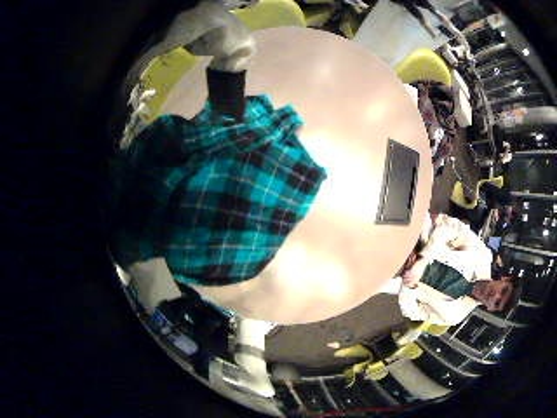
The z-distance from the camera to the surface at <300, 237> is 266 millimetres.
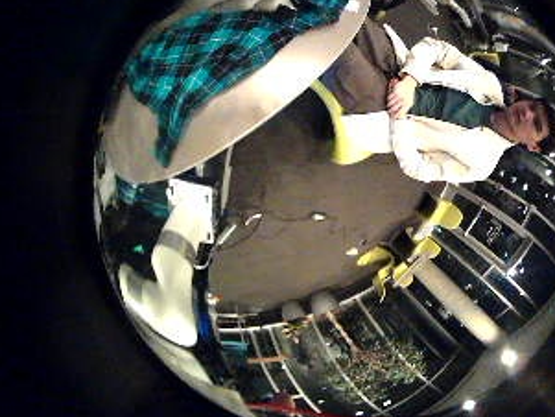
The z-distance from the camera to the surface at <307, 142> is 951 millimetres.
